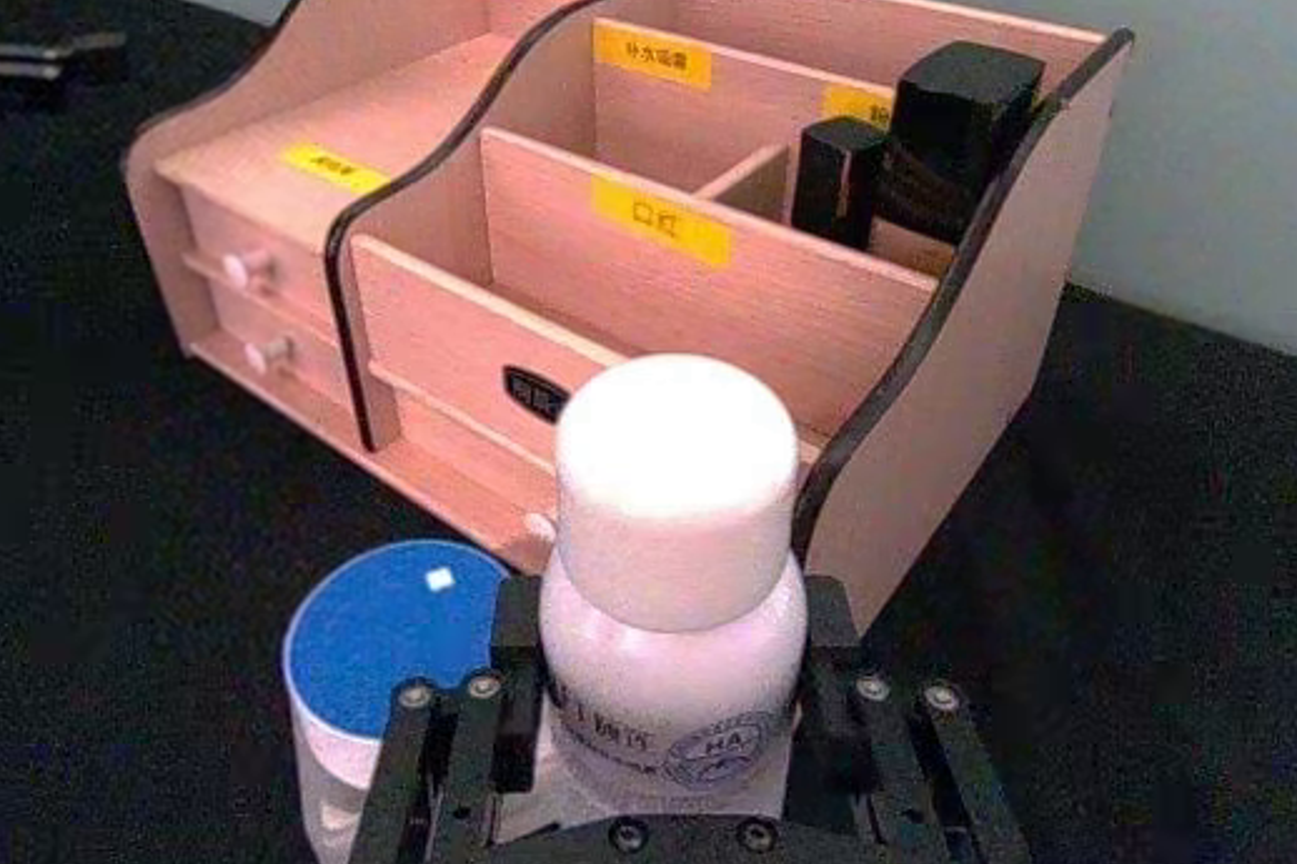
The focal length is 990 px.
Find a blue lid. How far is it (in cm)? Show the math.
Pixel: (406, 614)
Edges: (295, 692), (497, 562)
Apparent size = sqrt((497 - 295)**2 + (692 - 562)**2) = 240 px
True size ~ 5.2 cm
Distance from the camera = focal length * true size / apparent size = 990 * 5.2 / 240 = 21.4 cm
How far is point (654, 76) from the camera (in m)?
0.343
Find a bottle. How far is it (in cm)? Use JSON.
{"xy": [672, 584], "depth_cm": 12.6}
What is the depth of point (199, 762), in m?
0.251
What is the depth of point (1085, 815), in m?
0.239
